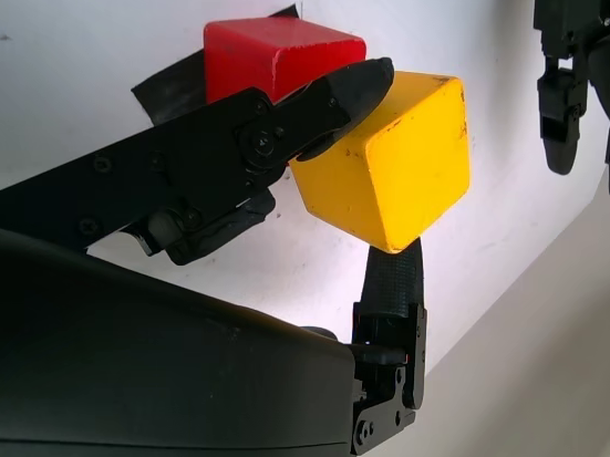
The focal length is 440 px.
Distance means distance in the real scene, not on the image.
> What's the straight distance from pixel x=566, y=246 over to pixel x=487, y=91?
0.616m
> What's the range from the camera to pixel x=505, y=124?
0.405m
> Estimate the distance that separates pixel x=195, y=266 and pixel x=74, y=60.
0.118m
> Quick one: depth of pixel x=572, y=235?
0.834m
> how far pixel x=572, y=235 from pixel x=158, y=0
0.894m
